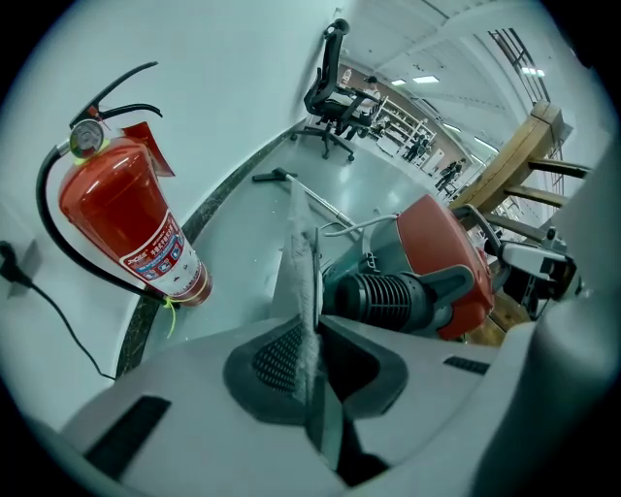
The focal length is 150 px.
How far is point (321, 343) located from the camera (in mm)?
94

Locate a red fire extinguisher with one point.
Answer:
[131,223]

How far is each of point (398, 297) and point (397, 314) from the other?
0.015 metres

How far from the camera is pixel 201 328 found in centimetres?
31.8

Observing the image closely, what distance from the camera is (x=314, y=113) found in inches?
39.53

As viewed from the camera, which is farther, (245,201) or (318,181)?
(318,181)

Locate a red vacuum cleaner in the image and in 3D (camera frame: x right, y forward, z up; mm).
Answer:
[436, 242], at (141, 135, 4)

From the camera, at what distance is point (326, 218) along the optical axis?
720 millimetres

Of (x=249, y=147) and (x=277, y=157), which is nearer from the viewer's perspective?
(x=249, y=147)

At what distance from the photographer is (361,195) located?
3.453ft

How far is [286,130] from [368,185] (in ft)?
2.909

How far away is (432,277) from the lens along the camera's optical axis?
113mm

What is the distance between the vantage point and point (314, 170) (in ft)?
3.310

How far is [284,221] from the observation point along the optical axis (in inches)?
24.49

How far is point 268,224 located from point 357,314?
0.544 m

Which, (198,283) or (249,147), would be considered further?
(249,147)

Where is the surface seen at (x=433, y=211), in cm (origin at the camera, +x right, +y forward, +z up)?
(15.1, 14.7, 4.3)

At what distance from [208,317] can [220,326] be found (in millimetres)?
45

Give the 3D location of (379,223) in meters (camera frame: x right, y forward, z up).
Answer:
(0.124, 0.246, 0.040)
